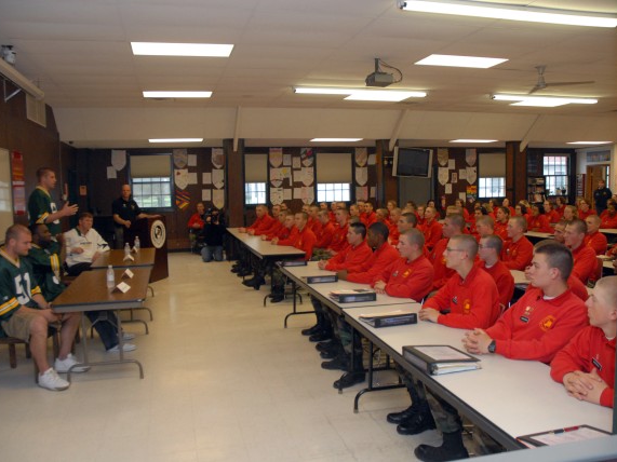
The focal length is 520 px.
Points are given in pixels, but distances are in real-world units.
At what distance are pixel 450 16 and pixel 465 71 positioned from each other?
2581 millimetres

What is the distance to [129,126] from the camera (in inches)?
396

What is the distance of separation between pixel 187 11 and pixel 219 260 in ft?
24.6

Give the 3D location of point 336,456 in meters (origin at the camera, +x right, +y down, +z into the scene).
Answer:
(0.17, 1.33, 3.06)

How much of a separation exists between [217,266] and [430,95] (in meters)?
5.31

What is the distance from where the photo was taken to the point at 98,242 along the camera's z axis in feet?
22.9

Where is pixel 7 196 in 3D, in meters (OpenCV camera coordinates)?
(-3.69, -0.42, 6.29)

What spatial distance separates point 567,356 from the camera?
2.28m

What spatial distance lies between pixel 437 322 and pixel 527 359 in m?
0.78

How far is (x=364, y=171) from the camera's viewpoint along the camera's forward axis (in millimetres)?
14531

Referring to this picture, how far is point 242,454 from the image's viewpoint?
3086 millimetres

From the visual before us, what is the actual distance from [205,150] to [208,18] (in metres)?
8.99

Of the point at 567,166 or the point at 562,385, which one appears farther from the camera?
the point at 567,166

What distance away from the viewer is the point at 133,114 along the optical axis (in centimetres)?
988

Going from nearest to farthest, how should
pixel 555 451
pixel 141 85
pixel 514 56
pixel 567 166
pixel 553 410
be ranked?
pixel 555 451, pixel 553 410, pixel 514 56, pixel 141 85, pixel 567 166

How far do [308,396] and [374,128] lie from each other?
8168 millimetres

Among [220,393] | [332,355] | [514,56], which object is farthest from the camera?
[514,56]

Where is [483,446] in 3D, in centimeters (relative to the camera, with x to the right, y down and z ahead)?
(79, 97, 234)

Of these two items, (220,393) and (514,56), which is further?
(514,56)

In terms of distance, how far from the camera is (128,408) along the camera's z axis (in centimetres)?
379

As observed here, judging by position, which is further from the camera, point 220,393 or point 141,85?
point 141,85

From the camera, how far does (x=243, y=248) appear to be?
963 centimetres

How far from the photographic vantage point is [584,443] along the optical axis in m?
0.90
